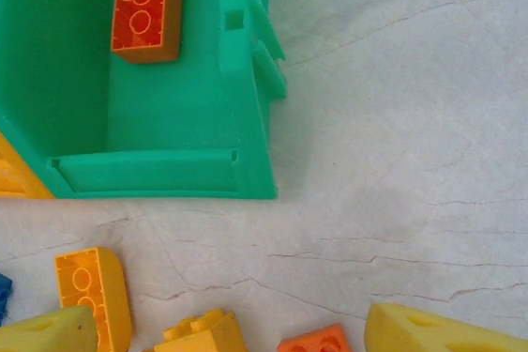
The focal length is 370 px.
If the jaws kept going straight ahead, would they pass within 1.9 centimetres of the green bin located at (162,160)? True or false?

False

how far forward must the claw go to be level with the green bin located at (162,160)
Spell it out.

Eight centimetres

